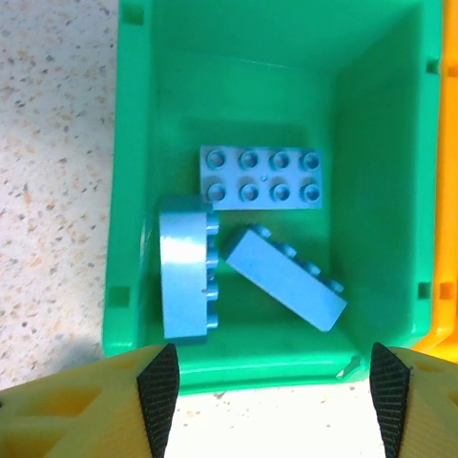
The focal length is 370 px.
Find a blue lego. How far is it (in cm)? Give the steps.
Position in the image: (268, 262)
Endpoints: (272, 295), (299, 259)
Apparent size = √((299 − 272)² + (295 − 259)²) = 45 px
Physical size ≈ 2.2 cm
Distance = focal length × physical size ÷ apparent size = 370 × 2.2 ÷ 45 = 18.1 cm
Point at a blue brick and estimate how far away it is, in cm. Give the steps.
Position in the image: (188, 219)
Endpoints: (188, 196), (188, 339)
Apparent size = 339 − 196 = 143 px
Physical size ≈ 6.2 cm
Distance = focal length × physical size ÷ apparent size = 370 × 6.2 ÷ 143 = 16.0 cm
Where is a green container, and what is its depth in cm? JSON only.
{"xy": [337, 76], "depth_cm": 21.0}
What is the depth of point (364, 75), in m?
0.184
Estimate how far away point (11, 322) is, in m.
0.177
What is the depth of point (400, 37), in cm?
15.6
